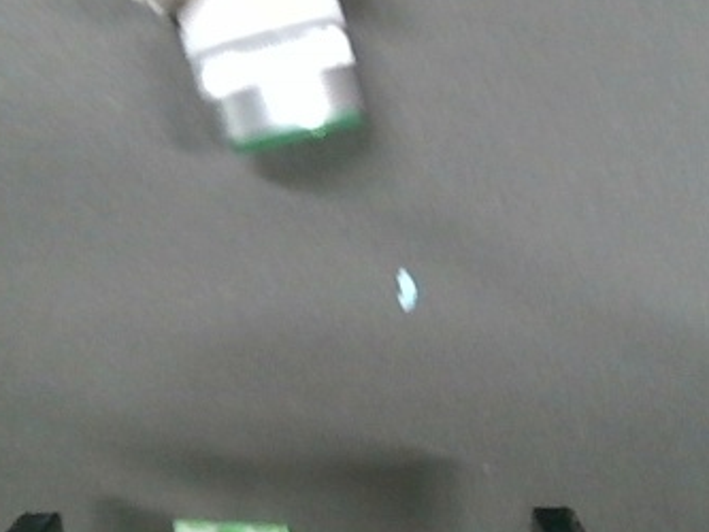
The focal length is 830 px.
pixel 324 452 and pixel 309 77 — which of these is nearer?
pixel 309 77

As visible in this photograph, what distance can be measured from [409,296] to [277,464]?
45 mm

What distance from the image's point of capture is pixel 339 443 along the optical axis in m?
0.171

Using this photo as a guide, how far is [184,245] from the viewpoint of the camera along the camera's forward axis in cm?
16.4

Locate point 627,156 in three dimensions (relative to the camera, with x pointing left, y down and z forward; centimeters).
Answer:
(-5.3, -2.1, 16.1)

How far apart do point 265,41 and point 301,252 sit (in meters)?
0.046

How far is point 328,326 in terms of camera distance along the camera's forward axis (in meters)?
0.166

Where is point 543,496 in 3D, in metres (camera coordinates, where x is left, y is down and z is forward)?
(-0.040, 0.048, 0.173)

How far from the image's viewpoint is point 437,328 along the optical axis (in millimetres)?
166

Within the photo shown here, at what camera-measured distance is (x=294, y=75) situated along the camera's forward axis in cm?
13.3

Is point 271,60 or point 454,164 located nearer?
point 271,60

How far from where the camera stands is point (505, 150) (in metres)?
0.160

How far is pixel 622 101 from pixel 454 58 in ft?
0.110

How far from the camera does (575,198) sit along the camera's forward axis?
0.162m

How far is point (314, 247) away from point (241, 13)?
1.99 inches

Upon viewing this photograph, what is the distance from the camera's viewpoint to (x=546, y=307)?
0.166 metres

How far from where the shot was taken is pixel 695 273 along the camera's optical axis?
16.5 centimetres

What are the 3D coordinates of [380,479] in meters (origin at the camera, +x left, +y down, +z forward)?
(-0.005, 0.044, 0.172)

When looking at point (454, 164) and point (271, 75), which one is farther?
point (454, 164)

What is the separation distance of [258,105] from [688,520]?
0.124m

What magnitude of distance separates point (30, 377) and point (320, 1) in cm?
9.6
